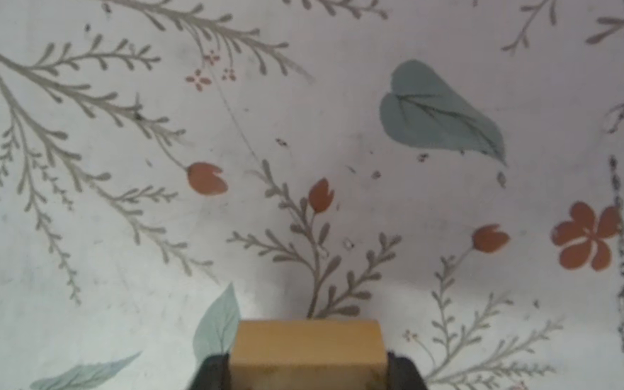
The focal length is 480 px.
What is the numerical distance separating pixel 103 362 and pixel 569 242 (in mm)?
119

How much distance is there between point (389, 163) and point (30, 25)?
90 mm

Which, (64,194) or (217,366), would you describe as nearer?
(217,366)

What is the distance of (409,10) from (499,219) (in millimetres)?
52

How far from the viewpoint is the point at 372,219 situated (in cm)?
11.8

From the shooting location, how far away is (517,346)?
4.94 inches

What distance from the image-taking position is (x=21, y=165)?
0.115 metres

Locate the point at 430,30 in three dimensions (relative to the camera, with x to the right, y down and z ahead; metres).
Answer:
(0.028, -0.036, 0.106)

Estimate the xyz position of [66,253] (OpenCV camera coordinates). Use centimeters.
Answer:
(-6.0, 1.2, 12.1)

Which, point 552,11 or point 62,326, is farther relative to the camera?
point 62,326

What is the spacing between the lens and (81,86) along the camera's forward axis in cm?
11.0

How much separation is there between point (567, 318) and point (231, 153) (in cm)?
9.1

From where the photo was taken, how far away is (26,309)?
124 millimetres

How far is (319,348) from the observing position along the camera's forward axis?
0.097 m

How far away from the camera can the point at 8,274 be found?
4.81 inches

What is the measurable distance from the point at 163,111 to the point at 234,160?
0.020m

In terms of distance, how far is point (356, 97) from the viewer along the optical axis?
4.35 inches

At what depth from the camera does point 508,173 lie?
0.115 m

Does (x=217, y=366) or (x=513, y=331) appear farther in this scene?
(x=513, y=331)

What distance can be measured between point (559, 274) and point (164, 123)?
0.102 m

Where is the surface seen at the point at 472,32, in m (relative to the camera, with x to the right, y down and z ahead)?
(0.037, -0.036, 0.106)
